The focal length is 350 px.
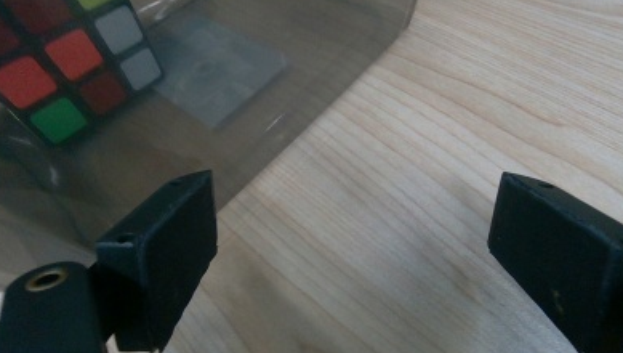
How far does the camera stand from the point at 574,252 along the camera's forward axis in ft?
0.220

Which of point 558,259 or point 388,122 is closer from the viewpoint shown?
point 558,259

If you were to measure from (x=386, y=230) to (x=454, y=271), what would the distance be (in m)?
0.025

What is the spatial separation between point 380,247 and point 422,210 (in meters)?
0.021

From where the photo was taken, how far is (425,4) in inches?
7.36

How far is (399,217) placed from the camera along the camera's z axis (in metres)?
0.122

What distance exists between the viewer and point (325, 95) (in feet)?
0.510

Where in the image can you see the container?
(220, 71)

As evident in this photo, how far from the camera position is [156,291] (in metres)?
0.065

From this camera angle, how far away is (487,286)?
0.351 ft

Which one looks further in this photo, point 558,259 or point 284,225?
point 284,225

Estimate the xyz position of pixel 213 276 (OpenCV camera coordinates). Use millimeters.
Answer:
(-32, 33, 116)

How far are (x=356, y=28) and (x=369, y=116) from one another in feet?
0.198

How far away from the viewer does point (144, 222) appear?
67 millimetres

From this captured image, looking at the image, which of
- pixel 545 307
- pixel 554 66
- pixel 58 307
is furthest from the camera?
pixel 554 66

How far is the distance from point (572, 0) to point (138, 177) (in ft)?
0.749

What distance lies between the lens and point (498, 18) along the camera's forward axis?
6.93 inches

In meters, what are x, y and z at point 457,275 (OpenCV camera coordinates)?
(0.046, 0.031, 0.110)

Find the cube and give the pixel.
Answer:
(66,55)
